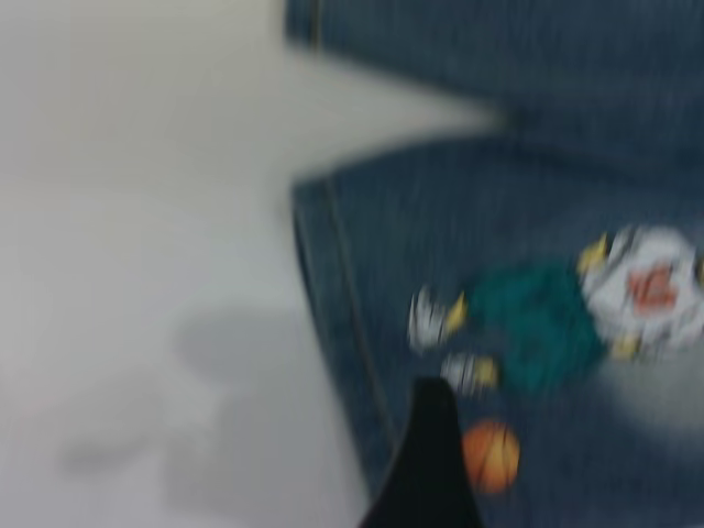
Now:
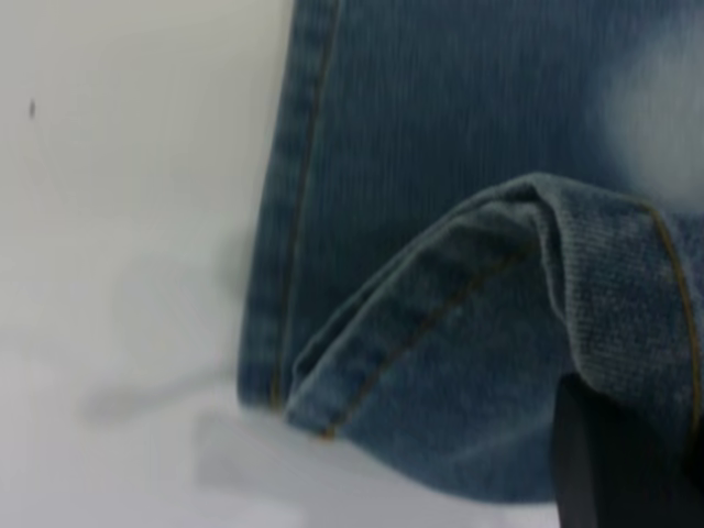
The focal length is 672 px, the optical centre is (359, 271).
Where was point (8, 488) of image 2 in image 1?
[144, 45]
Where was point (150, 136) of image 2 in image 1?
out of view
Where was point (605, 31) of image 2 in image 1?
out of view
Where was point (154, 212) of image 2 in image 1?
out of view
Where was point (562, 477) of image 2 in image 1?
on the gripper
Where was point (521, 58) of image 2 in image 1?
out of view
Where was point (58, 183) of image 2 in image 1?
out of view
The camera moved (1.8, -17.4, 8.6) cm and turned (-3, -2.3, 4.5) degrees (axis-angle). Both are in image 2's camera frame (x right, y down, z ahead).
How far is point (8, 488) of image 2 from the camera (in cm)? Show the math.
Same point in image 1: (144, 45)
Lens distortion: small
Without the rotation = (144, 45) rotated by (3, 2.3, -4.5) degrees = (151, 25)
Parallax in y = 25 − 488 = -463 px
Pixels from centre = 25 − 271 = -246 px
Depth = (focal length × move down − pixels from centre × move ahead) / parallax = (672 × (-17.4) − (-246) × 8.6) / (-463) = (-11692.8 − (-2115.6)) / (-463) = -9577.2 / (-463) = 20.7 cm
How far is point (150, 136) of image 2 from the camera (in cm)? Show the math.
Same point in image 1: out of view, so can't triangulate
Depth ≈ 23.2 cm
